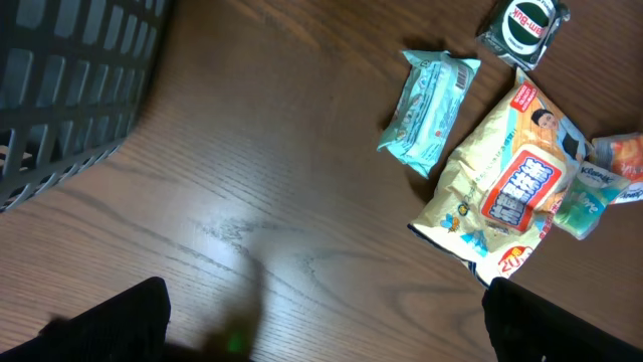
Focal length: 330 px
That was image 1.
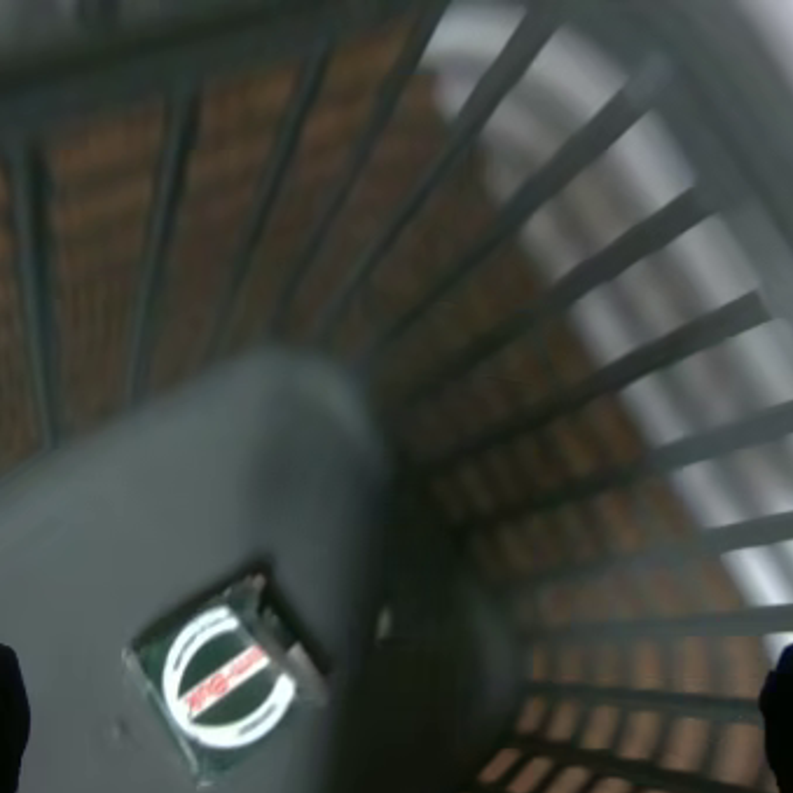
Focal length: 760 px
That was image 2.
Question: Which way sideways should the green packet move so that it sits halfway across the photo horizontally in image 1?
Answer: left

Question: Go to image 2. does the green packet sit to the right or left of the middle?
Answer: left

